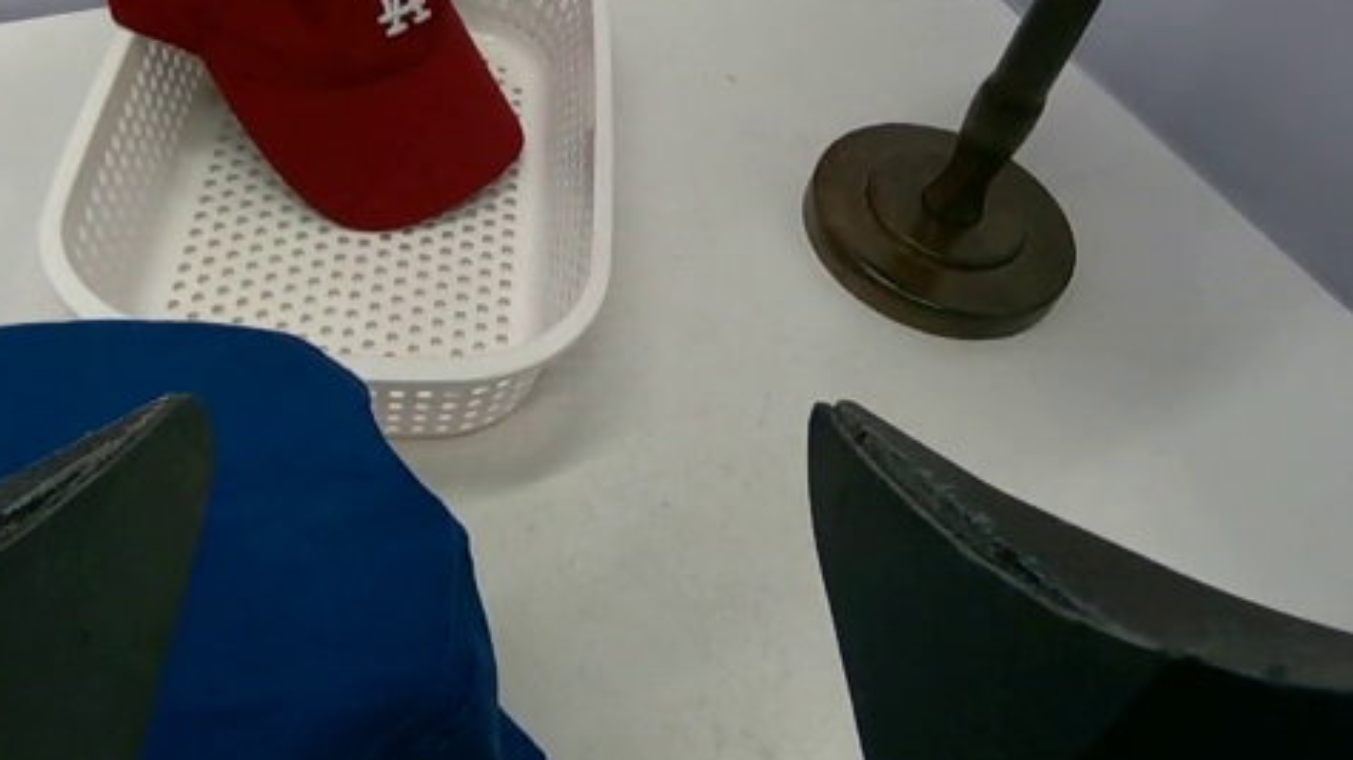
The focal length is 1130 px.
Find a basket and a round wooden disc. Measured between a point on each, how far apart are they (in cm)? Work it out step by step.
Basket: pixel (172, 221), depth: about 57.3 cm
Round wooden disc: pixel (986, 278), depth: about 61.1 cm
Gap across the image: about 43.2 cm
Depth gap = 61.1 - 57.3 = 3.8 cm
Straight-line distance = sqrt(gap across the image^2 + depth gap^2) = sqrt(43.2^2 + 3.8^2) = 43.4 cm
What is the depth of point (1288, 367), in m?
0.63
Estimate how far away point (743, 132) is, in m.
0.69
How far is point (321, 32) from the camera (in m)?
0.55
